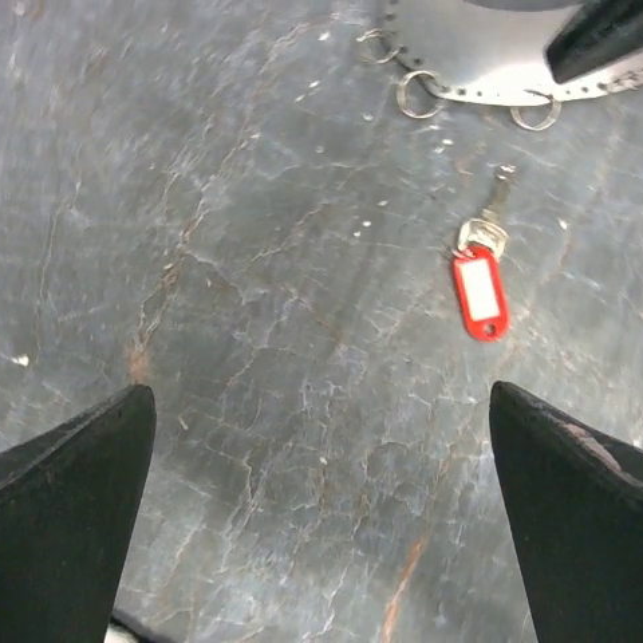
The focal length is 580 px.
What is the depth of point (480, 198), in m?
0.299
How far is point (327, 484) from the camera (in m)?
0.289
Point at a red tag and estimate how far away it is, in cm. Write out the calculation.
Position in the image: (473, 264)
Opposite edges: (470, 247), (492, 341)
Size in the image = √((492 - 470)² + (341 - 247)²) = 97 px
Physical size ≈ 4.9 cm
Distance = focal length × physical size / size in the image = 580 × 4.9 / 97 = 29.3 cm
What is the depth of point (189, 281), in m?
0.289
